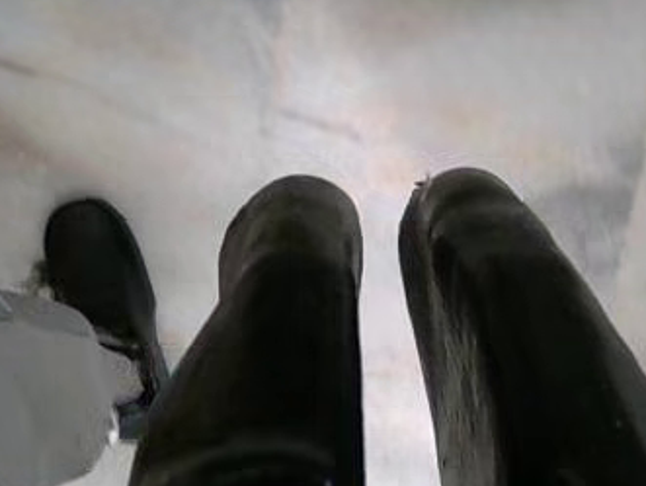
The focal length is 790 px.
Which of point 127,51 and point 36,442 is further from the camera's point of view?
point 127,51

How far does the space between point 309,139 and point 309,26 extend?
89 mm

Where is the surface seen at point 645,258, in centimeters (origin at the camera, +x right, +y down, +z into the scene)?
(28.9, 1.4, 68.2)

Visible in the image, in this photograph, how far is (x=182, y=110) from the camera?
63.4cm

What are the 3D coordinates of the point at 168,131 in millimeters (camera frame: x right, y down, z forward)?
(-122, -87, 635)

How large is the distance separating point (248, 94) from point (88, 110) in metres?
0.12

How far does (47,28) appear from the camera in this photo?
618mm

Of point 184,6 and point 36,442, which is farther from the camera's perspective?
point 184,6

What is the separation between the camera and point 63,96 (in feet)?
2.05

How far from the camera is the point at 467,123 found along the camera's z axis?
0.66 meters

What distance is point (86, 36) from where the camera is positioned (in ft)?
2.04

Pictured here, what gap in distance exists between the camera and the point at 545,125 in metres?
0.66

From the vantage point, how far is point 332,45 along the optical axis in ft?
2.10

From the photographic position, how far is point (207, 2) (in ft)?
2.06

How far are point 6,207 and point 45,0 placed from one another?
161mm

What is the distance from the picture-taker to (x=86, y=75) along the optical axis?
24.58 inches

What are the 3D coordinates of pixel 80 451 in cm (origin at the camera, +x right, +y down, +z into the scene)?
(-10.7, 9.3, 34.4)

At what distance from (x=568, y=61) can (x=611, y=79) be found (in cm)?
4.2

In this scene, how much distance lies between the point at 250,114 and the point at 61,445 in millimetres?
370

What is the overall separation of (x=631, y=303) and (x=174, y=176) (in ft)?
1.36

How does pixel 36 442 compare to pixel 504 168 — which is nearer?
pixel 36 442
